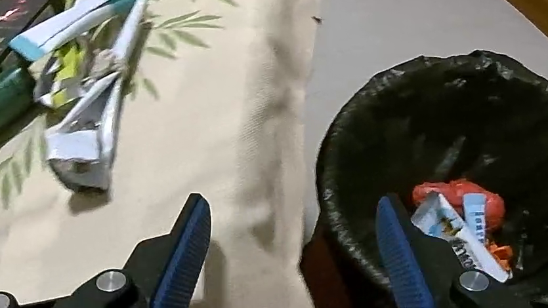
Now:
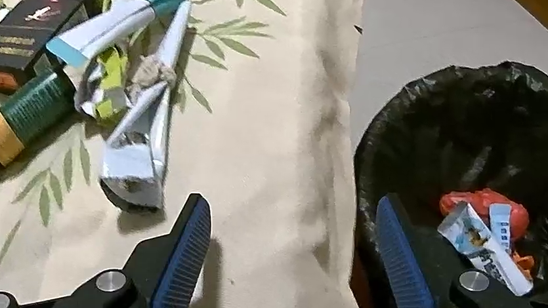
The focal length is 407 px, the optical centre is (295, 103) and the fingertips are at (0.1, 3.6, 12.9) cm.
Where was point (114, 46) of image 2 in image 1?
[73, 41]
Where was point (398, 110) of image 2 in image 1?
[365, 101]
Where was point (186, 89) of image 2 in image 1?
[138, 79]
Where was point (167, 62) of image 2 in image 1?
[120, 54]
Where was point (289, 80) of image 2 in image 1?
[237, 69]
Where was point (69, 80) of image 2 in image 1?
[31, 74]
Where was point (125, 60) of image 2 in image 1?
[83, 54]
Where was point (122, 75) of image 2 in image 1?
[78, 67]
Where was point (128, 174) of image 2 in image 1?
[75, 156]
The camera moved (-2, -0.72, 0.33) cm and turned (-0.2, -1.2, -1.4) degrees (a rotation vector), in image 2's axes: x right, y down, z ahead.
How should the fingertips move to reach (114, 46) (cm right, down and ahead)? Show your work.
Match in image 1: (73, 41)
Lens distortion: too large to triangulate
Estimated depth ≈ 17.4 cm
Right of the camera ≈ -8.4 cm
Down from the camera ≈ -2.7 cm
Offset = (right, down, depth) - fingertips = (-8.4, -2.7, 17.4) - (0.1, 3.6, 12.9) = (-8.5, -6.3, 4.5) cm
Between the fingers? no
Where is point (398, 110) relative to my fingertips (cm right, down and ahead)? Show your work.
Match in image 1: (365, 101)
Lens distortion: too large to triangulate
Estimated depth ≈ 33.4 cm
Right of the camera ≈ 8.7 cm
Down from the camera ≈ 0.5 cm
Offset = (right, down, depth) - fingertips = (8.7, 0.5, 33.4) - (0.1, 3.6, 12.9) = (8.6, -3.1, 20.5) cm
Between the fingers? no
